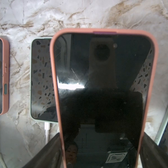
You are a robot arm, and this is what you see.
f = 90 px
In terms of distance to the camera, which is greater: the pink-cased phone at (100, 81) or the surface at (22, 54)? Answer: surface at (22, 54)
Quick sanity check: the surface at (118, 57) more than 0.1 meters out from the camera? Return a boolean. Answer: false
